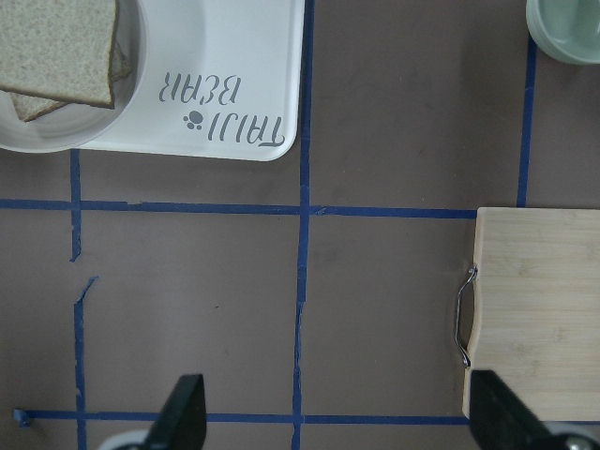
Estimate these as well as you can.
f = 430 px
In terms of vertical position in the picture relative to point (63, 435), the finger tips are further up.
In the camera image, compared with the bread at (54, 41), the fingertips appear lower.
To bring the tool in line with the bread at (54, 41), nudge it left.
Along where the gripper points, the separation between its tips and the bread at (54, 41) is 22.1 centimeters.
